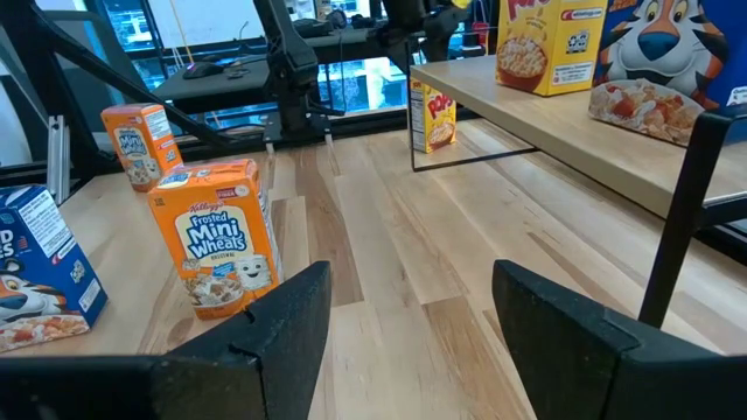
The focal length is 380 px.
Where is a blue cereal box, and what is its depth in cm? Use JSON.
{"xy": [53, 296], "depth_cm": 29.5}
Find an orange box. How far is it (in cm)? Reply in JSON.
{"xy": [135, 123], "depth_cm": 51.3}
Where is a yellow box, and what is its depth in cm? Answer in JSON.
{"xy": [432, 105], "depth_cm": 57.3}
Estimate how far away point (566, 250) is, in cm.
36.3
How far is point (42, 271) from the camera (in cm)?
28.4
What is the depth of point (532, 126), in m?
0.236
